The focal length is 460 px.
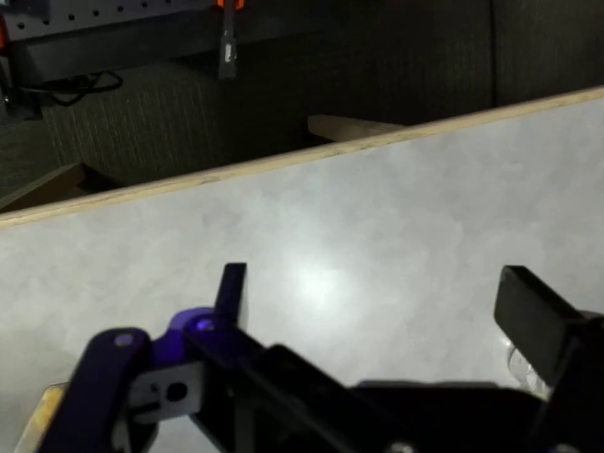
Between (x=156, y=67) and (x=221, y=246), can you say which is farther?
(x=156, y=67)

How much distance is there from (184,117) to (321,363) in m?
0.943

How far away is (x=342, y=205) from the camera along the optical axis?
0.593 meters

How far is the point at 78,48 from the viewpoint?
50.8 cm

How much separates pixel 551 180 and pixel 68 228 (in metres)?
0.633

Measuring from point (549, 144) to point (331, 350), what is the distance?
408 mm

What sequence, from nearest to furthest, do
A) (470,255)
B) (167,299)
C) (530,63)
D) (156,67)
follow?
(167,299) < (470,255) < (156,67) < (530,63)

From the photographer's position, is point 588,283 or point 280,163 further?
point 588,283

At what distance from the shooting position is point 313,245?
598 mm

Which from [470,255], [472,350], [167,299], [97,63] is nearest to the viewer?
[97,63]

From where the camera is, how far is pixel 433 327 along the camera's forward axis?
0.674m

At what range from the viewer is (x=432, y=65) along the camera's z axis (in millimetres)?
1458

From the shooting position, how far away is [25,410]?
0.561m

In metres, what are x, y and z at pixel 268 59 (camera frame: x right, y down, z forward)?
(-0.099, -0.488, 1.348)

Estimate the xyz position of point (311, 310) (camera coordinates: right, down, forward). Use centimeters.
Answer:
(1.3, 11.3, 61.9)

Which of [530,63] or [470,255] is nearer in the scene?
[470,255]

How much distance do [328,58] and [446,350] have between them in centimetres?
98.4

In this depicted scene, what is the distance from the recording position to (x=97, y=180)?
1338 mm

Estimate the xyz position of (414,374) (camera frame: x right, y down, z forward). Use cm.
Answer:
(16.6, 21.8, 68.3)

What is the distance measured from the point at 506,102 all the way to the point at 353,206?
3.922 feet

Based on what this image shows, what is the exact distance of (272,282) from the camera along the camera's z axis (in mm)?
598

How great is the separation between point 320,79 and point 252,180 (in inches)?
36.42

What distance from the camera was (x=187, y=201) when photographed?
55.2 centimetres
